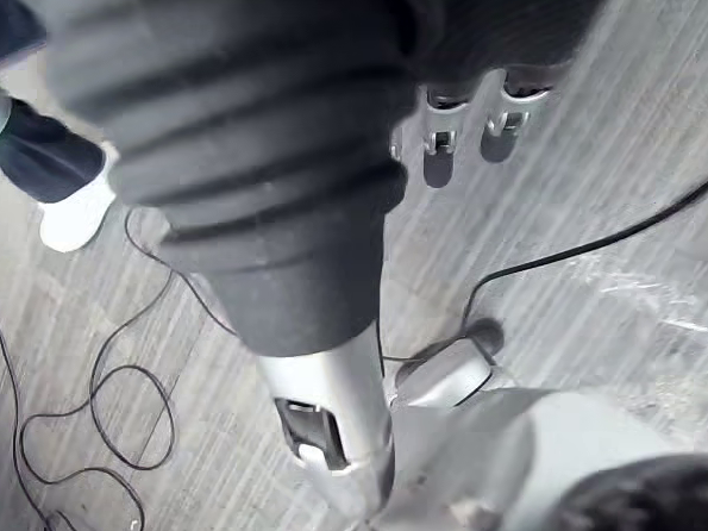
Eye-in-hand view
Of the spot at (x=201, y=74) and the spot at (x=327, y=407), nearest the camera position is the spot at (x=201, y=74).
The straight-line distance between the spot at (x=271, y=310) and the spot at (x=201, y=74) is 6.7 cm.
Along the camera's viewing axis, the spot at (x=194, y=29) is 8.0 cm out.
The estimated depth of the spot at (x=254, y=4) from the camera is 7.5 cm.
